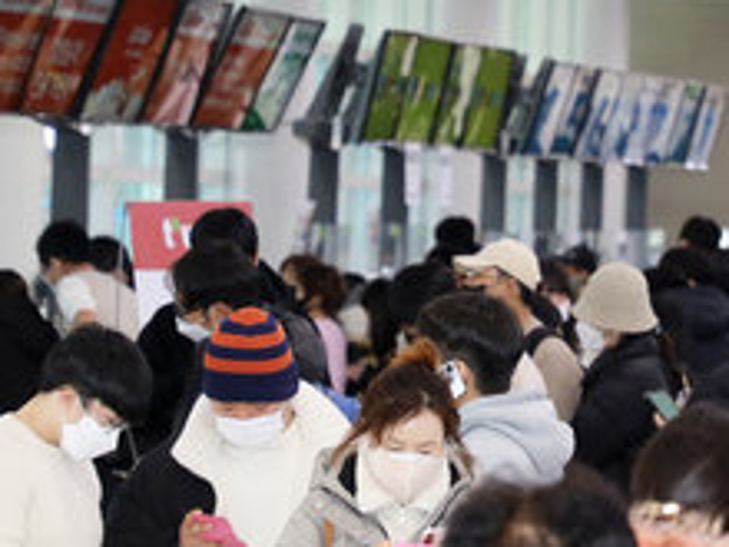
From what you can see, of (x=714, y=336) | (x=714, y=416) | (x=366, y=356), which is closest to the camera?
(x=714, y=416)

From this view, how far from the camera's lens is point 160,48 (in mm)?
13924

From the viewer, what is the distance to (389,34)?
57.8 ft

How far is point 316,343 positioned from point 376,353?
409 centimetres

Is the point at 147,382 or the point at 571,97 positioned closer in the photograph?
the point at 147,382

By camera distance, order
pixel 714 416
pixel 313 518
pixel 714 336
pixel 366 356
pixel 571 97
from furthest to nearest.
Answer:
1. pixel 571 97
2. pixel 366 356
3. pixel 714 336
4. pixel 313 518
5. pixel 714 416

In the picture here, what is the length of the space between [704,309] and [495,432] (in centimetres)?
463

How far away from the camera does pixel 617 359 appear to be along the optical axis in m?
8.99

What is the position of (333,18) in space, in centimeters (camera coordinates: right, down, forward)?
(-23, -189, 2224)

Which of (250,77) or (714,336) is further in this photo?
(250,77)

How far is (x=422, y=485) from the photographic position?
18.6ft

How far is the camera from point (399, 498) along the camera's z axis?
566 centimetres

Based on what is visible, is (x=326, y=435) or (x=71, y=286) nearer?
(x=326, y=435)

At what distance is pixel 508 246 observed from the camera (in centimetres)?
964

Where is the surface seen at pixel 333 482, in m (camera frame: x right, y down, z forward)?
(-0.06, 0.39, 5.60)

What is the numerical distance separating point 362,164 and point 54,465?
1832 cm

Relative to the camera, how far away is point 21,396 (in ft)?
32.1

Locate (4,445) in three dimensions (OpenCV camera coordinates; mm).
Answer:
(-747, 359, 6246)

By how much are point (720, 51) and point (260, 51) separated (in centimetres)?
1424

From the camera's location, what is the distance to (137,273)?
10432mm

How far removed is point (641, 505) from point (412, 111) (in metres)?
14.4

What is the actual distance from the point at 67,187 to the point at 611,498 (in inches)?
425

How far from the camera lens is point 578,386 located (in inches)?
385
